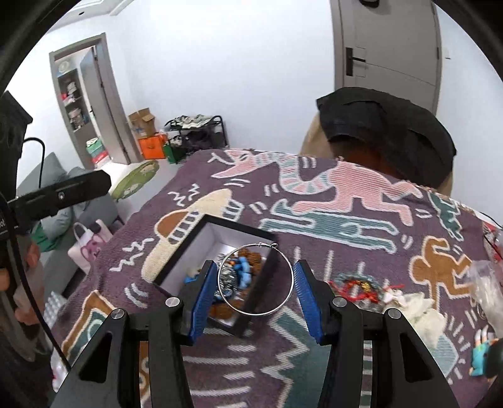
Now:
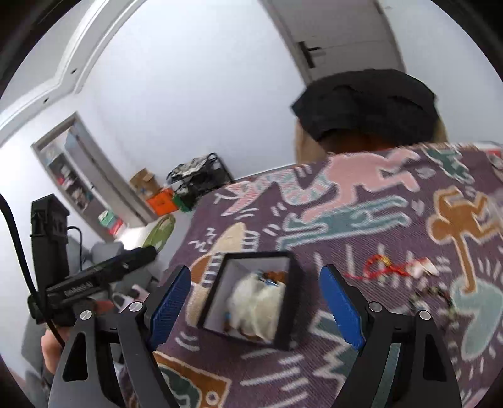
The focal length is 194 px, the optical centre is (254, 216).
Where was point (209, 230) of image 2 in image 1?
[193, 186]
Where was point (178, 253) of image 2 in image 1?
[154, 199]
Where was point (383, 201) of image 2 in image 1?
[375, 222]
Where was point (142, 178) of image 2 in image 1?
[142, 116]
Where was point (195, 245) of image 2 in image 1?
[174, 196]
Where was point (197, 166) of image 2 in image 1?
[199, 123]
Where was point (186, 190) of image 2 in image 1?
[180, 143]
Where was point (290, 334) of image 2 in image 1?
[248, 321]
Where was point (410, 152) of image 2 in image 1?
[415, 189]
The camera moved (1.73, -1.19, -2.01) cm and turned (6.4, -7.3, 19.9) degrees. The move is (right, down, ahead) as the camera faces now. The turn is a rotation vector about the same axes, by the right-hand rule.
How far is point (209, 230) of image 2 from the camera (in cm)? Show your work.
In image 1: (193, 186)
Lens distortion: small
Without the rotation = (193, 186) rotated by (-6.4, 7.3, -19.9) degrees = (216, 226)
Disparity in x = 216 − 209 = 7 px, too small to triangulate
Depth ≈ 43.6 cm
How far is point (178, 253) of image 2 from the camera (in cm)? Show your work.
In image 1: (154, 199)
Lens distortion: too large to triangulate
Depth ≈ 41.7 cm
